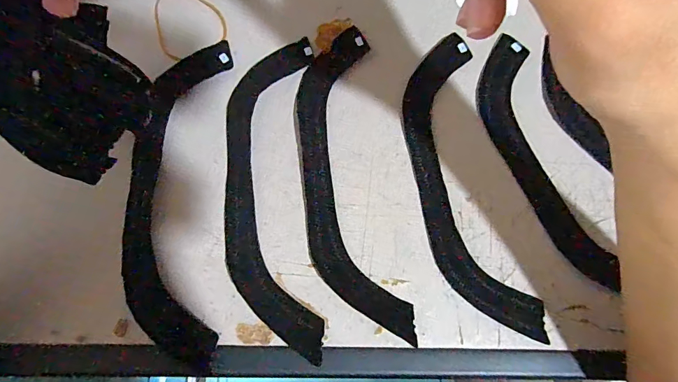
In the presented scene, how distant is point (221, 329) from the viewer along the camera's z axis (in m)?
0.250

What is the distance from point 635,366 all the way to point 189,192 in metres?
0.298

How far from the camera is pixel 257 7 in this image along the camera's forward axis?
0.308 metres

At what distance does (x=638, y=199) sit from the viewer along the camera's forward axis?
0.172 m

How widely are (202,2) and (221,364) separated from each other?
0.863ft

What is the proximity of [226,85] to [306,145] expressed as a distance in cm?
7.6

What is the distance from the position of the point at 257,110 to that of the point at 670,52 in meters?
0.229

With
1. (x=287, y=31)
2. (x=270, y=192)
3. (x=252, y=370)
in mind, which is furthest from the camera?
(x=287, y=31)

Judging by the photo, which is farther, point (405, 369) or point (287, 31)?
point (287, 31)

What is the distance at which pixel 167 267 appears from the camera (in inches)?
10.07

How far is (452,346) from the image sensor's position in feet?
0.850

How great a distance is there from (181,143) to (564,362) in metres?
0.299

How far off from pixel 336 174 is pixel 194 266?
0.113 m

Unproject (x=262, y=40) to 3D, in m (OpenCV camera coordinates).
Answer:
(-0.059, -0.115, 0.302)

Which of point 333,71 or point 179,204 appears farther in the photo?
point 333,71

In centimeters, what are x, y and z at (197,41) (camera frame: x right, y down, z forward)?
(-10.8, -11.4, 29.9)

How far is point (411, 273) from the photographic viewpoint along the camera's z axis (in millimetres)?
268

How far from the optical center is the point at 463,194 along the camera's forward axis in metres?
0.283

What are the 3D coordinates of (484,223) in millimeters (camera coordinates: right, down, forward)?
(104, 23, 281)

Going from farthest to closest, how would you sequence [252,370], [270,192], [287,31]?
[287,31] → [270,192] → [252,370]

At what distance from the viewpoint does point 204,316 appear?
0.251m

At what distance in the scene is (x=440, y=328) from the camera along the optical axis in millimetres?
261
